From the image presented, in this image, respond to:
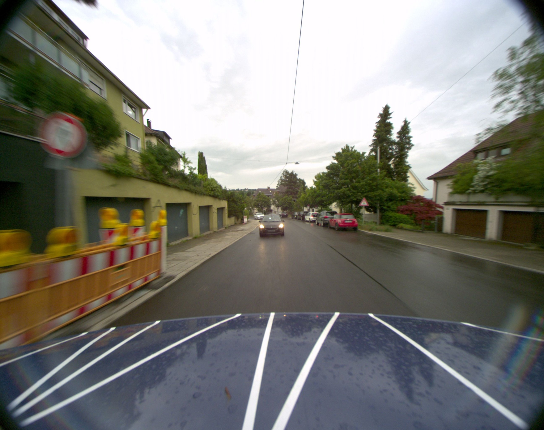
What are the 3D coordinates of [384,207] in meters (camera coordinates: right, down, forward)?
(11.74, -1.06, 20.18)

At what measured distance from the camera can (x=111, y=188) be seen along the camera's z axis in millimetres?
6121

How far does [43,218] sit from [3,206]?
1.82 ft

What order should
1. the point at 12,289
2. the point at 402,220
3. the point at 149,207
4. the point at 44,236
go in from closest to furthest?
the point at 12,289 < the point at 44,236 < the point at 149,207 < the point at 402,220

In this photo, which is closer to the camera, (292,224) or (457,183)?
(457,183)

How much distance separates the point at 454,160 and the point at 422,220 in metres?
10.2

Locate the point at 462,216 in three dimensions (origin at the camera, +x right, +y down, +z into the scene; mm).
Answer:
(13678, -58, 13822)

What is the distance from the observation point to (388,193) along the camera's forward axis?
19646mm

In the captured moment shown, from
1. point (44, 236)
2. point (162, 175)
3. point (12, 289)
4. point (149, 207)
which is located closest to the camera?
point (12, 289)

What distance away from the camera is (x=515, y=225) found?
1069cm

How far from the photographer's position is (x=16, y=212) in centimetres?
371

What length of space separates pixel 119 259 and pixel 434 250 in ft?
35.0

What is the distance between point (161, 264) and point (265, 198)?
64278 mm

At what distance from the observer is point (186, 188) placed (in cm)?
1106

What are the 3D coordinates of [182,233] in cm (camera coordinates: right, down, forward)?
(-536, 95, 1136)

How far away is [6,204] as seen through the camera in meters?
3.68

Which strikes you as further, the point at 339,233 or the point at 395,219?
the point at 395,219

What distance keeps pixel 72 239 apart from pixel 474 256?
41.6 ft

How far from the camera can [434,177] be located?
22838mm

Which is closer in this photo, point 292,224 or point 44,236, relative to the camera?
point 44,236

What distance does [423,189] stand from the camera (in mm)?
30707

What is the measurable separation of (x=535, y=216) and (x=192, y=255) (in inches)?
665

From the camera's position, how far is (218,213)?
18017 mm
